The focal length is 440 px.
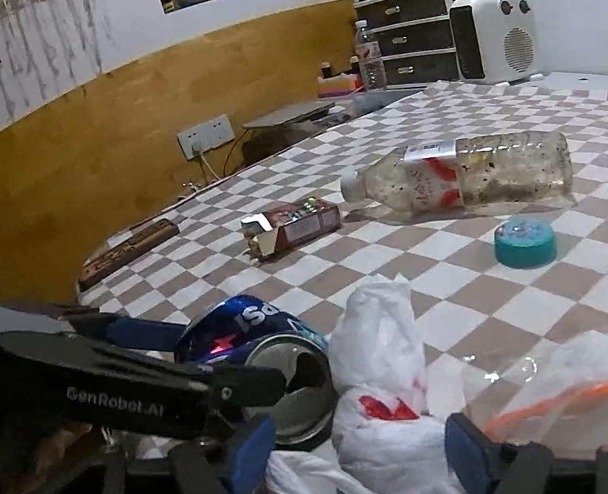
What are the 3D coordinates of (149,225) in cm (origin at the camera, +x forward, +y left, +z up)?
(70.2, 25.8, 4.2)

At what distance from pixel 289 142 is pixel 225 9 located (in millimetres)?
534

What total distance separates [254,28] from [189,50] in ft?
0.791

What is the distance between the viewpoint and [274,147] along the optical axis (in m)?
1.365

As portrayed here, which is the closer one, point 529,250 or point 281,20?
point 529,250

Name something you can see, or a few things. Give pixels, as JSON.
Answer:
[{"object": "white plastic bag", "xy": [383, 377]}]

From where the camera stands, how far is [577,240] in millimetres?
301

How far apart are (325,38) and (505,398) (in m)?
1.543

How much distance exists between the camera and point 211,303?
0.397 metres

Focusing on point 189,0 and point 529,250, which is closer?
point 529,250

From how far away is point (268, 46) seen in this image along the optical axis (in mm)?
1389

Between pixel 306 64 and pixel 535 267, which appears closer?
pixel 535 267

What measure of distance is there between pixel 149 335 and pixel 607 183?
0.437 m

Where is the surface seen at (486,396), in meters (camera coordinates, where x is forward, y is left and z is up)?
(0.205, -0.095, -0.077)

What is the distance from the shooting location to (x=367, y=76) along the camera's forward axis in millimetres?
1286

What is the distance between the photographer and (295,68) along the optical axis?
1.456 meters

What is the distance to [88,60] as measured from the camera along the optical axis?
110.5 centimetres

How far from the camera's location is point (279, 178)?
2.321ft
